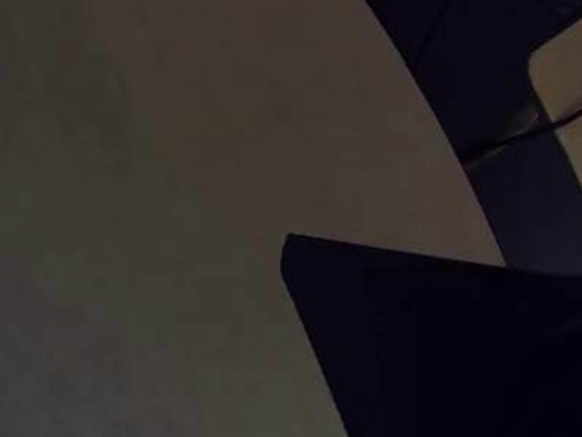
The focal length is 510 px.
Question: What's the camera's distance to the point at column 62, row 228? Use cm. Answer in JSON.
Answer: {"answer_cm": 27.3}

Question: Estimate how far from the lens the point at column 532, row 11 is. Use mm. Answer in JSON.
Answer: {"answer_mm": 1415}

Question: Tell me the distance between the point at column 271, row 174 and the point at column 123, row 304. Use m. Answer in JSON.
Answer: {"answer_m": 0.113}

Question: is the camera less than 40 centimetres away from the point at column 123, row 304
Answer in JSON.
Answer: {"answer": true}

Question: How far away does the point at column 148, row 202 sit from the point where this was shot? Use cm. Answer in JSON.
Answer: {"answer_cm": 28.4}

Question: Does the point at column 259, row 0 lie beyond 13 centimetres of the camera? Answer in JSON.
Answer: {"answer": true}

